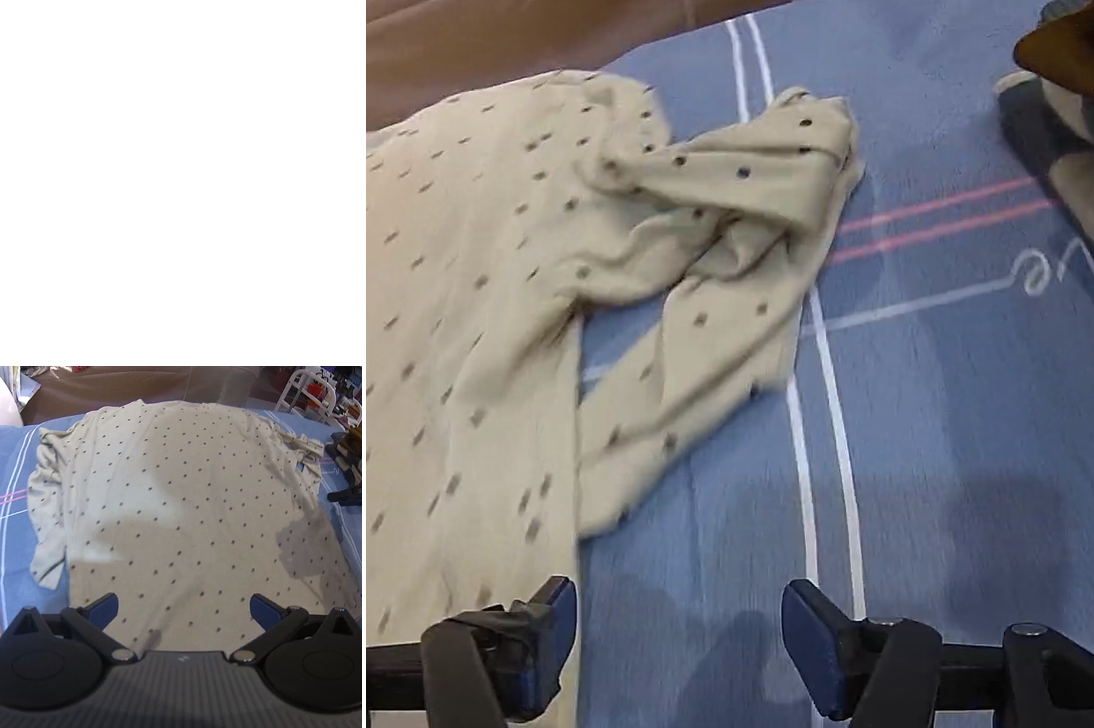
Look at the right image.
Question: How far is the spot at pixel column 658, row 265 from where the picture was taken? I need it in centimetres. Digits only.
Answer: 24.9

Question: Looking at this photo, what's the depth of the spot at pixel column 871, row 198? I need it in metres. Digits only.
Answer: 0.254

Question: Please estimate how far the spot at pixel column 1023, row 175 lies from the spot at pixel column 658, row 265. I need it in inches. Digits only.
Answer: 6.0

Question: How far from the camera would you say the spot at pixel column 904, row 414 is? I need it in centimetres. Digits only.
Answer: 20.7

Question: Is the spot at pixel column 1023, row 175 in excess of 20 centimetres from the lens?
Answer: Yes.

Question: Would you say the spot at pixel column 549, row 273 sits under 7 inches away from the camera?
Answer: No.

